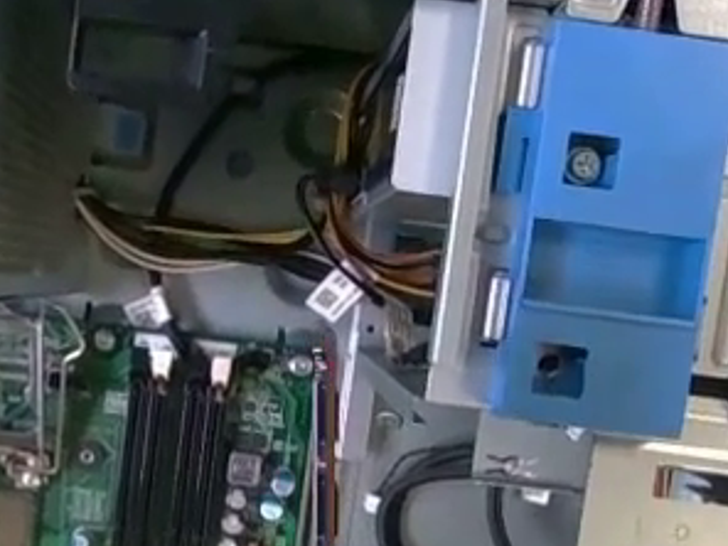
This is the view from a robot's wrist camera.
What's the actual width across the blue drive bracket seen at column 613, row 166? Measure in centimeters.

Approximately 4.1 cm.

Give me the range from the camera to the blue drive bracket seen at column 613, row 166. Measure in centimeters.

About 19.9 cm.

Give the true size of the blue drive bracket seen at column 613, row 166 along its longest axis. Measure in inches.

I'd put the blue drive bracket seen at column 613, row 166 at 3.2 in.

